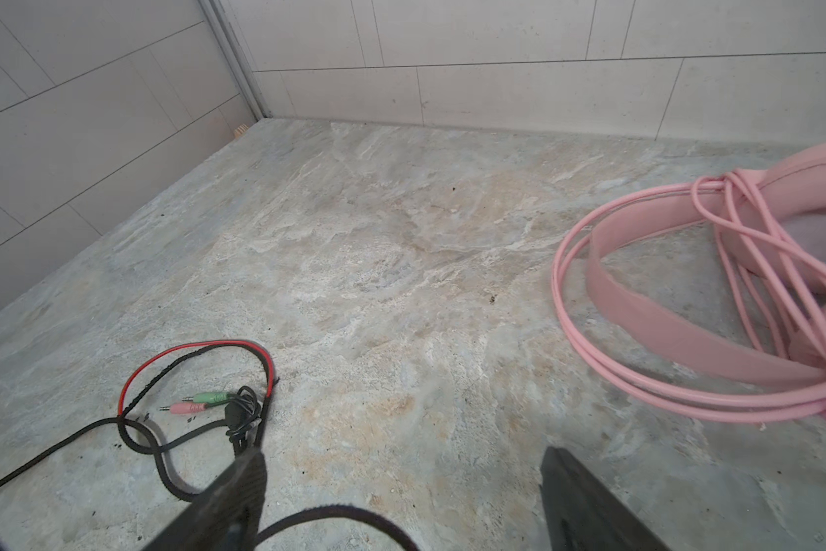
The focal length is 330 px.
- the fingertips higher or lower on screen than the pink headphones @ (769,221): Lower
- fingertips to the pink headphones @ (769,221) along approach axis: 14 cm
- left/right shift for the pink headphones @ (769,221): Right by 23 cm
